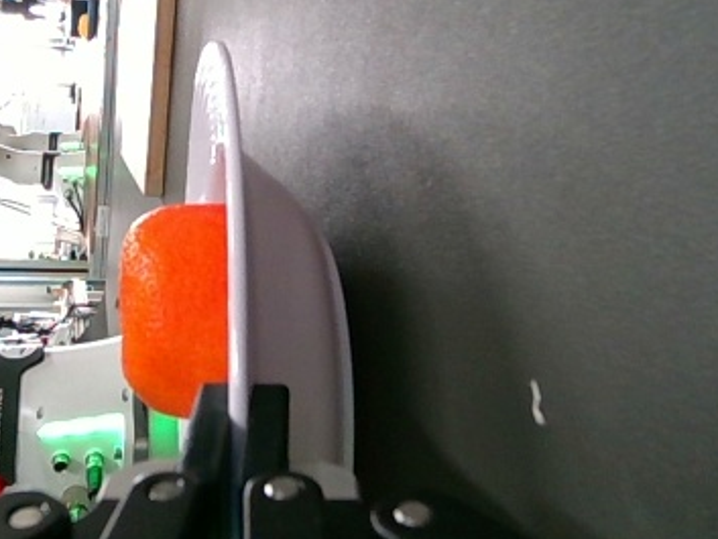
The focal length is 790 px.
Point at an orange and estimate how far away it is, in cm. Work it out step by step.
Location: (175, 249)
Opposite edges: (173, 206), (173, 413)
Size in pixels = 413 - 206 = 207 px
True size ≈ 5.6 cm
Depth = focal length * true size / size in pixels = 790 * 5.6 / 207 = 21.4 cm
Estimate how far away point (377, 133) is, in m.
0.225
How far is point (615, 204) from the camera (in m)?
0.127
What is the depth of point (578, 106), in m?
0.137
